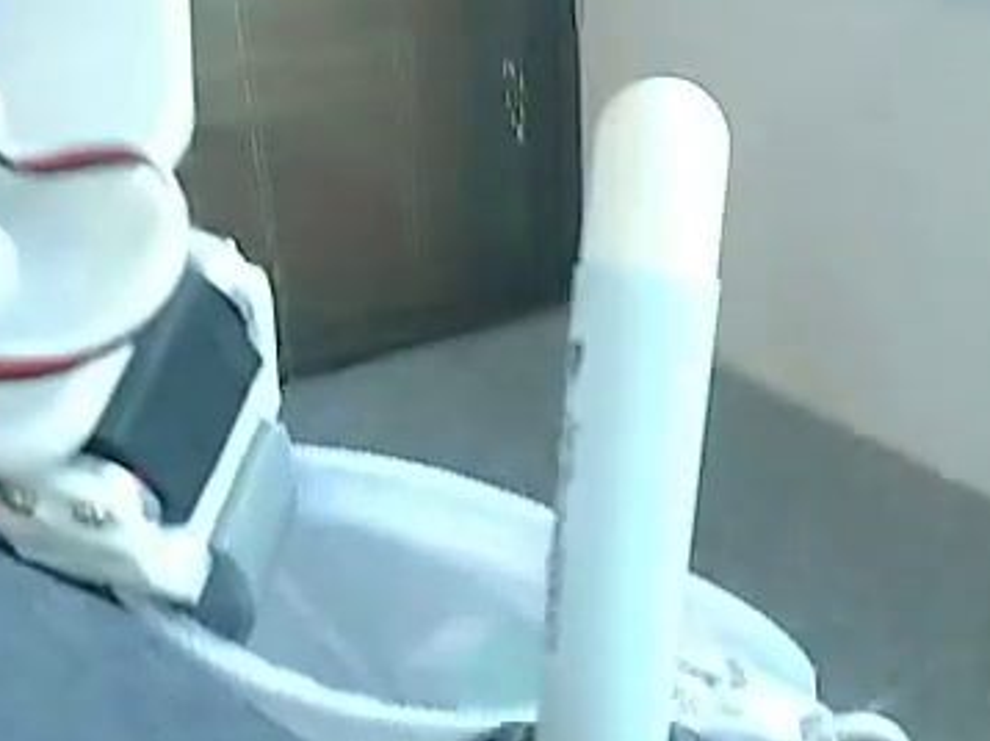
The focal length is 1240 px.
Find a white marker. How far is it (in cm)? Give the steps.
Position in the image: (629, 496)
Edge pixels: (548, 627), (678, 639)
Span in pixels = √((678 - 548)² + (639 - 627)²) = 131 px
Actual span ≈ 1.2 cm
Depth = focal length · actual span / span in pixels = 1240 · 1.2 / 131 = 11.4 cm
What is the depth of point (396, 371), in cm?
71.2
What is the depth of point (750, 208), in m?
0.67
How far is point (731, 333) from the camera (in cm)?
71.5
